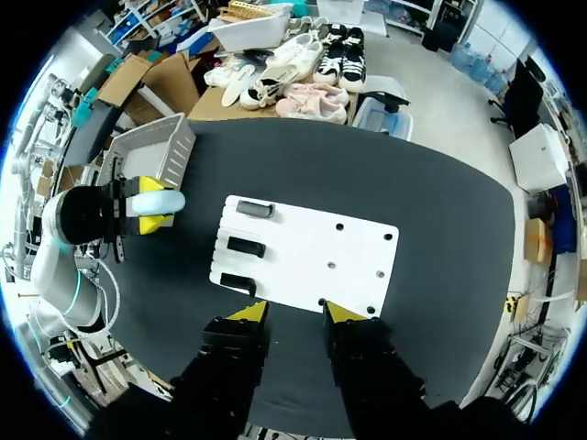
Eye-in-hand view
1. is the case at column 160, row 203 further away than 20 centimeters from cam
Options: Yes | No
No
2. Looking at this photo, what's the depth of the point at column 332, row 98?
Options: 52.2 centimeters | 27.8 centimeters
52.2 centimeters
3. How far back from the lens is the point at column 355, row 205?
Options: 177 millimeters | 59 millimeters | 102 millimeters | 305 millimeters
305 millimeters
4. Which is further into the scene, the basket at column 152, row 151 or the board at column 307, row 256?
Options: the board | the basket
the basket
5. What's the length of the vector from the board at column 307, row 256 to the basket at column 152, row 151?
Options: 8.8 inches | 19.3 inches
19.3 inches
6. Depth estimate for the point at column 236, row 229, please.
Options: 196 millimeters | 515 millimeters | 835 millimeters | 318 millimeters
318 millimeters
